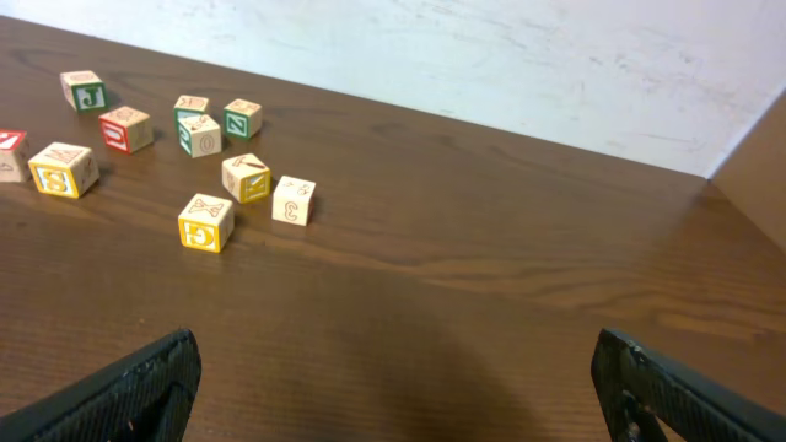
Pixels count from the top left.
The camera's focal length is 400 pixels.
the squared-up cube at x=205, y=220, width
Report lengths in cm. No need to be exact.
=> 4
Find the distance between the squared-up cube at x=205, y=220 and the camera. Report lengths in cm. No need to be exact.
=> 29
